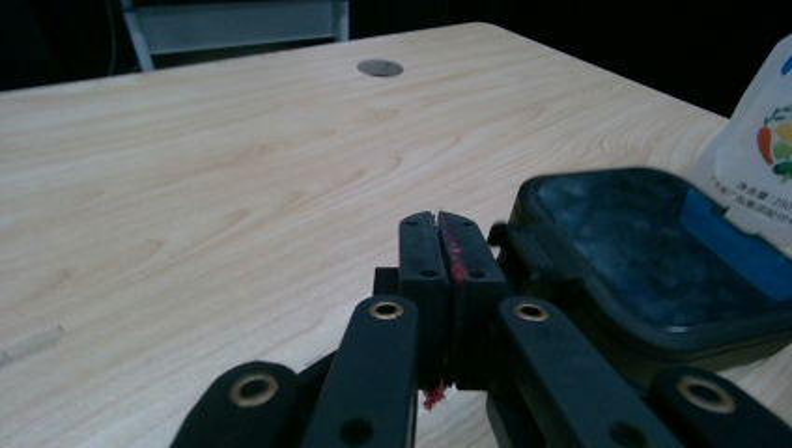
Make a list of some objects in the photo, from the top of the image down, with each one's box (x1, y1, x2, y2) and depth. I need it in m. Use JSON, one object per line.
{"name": "gray metal chair", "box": [120, 0, 349, 71], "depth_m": 1.313}
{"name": "black plastic container", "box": [489, 168, 792, 385], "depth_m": 0.122}

